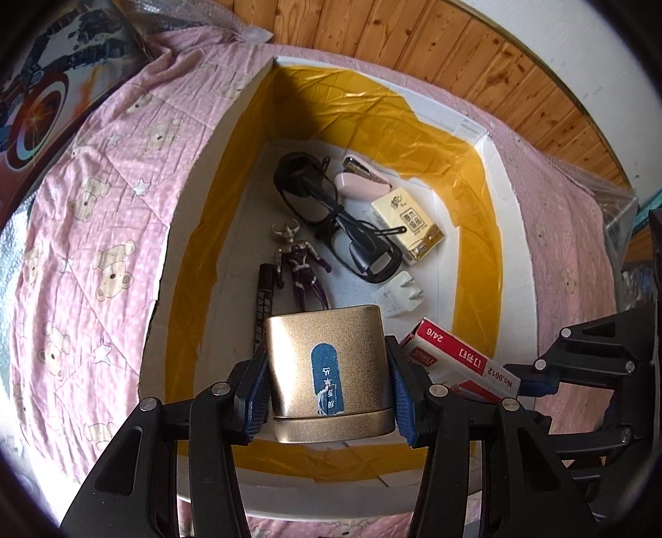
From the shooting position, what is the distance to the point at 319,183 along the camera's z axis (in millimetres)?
230

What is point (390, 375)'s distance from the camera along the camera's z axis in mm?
98

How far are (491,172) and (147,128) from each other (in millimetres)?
408

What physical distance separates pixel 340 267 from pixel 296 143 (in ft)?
0.49

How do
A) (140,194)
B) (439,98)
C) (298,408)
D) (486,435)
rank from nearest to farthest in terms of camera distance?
(486,435)
(298,408)
(140,194)
(439,98)

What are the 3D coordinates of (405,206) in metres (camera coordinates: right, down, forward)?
(0.079, -0.071, 0.248)

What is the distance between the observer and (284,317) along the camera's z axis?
103 mm

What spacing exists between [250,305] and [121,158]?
26.0 centimetres

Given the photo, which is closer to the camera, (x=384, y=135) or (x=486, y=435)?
(x=486, y=435)

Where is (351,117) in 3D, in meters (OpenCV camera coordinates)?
(0.024, -0.164, 0.229)

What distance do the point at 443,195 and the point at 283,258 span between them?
7.81 inches

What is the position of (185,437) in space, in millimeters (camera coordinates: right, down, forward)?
(-47, 53, 64)

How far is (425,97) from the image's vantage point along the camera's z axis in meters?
0.19

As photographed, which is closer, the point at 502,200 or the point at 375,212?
the point at 502,200

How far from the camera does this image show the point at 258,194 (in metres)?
0.24

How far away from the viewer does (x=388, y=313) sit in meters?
0.23

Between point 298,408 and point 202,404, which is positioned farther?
point 298,408

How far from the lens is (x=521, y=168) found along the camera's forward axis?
0.40 metres

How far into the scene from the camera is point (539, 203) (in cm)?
37.8

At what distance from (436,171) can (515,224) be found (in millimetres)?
135

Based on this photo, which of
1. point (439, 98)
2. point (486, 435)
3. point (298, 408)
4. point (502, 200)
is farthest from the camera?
point (439, 98)

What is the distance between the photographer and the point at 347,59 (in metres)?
0.32

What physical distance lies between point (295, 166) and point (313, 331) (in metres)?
0.18
